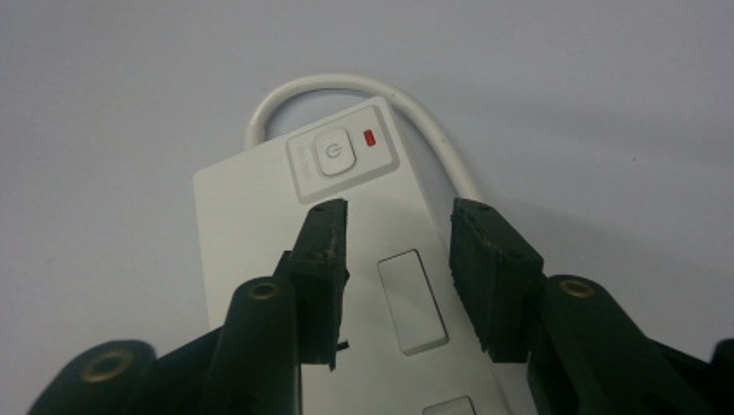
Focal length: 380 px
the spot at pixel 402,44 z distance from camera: 18 cm
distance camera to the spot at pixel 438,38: 17 cm
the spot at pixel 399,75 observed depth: 17 cm
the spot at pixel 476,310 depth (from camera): 8 cm
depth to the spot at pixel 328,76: 17 cm
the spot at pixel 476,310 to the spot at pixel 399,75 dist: 12 cm
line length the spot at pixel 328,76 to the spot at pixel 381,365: 13 cm
